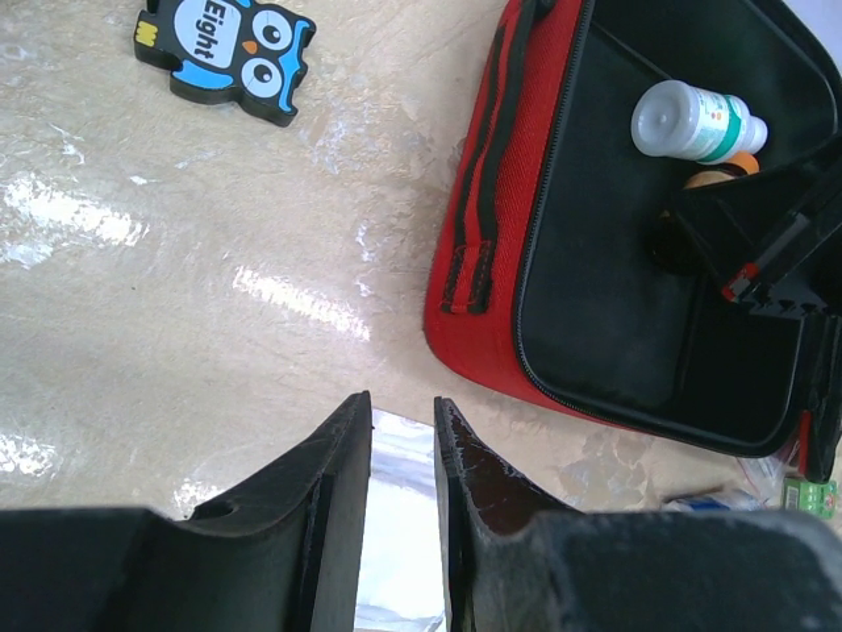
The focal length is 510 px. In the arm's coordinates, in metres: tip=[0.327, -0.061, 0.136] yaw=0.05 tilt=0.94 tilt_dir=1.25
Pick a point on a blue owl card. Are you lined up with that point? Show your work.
Blue owl card: at (224, 49)
Where the gripper would land, going straight down: (301, 371)
Gap right in the picture ≈ -0.041 m
Gap up in the picture ≈ 0.143 m
Picture right, in the arm's axes = (cos(yaw), sin(yaw)) = (cos(0.05), sin(0.05)) = (0.999, 0.050)
Picture up, in the arm's axes = (-sin(yaw), cos(yaw)) = (-0.050, 0.999)
Move = gap right × picture right + gap up × picture up = -0.041 × (0.999, 0.050) + 0.143 × (-0.050, 0.999) = (-0.048, 0.141) m
New position = tip + move = (0.327, -0.061) + (-0.048, 0.141) = (0.279, 0.080) m
Distance to move = √((-0.048)² + 0.141²) = 0.149 m
Lined up (within 0.02 m)? 0.149 ≥ 0.02, so no
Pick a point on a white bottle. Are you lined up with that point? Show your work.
White bottle: at (686, 121)
Where the gripper would land, going straight down: (301, 371)
Gap right in the picture ≈ 0.219 m
Gap up in the picture ≈ 0.148 m
Picture right, in the arm's axes = (cos(yaw), sin(yaw)) = (cos(0.05), sin(0.05)) = (0.999, 0.050)
Picture up, in the arm's axes = (-sin(yaw), cos(yaw)) = (-0.050, 0.999)
Move = gap right × picture right + gap up × picture up = 0.219 × (0.999, 0.050) + 0.148 × (-0.050, 0.999) = (0.211, 0.159) m
New position = tip + move = (0.327, -0.061) + (0.211, 0.159) = (0.538, 0.098) m
Distance to move = √(0.211² + 0.159²) = 0.264 m
Lined up (within 0.02 m)? 0.264 ≥ 0.02, so no
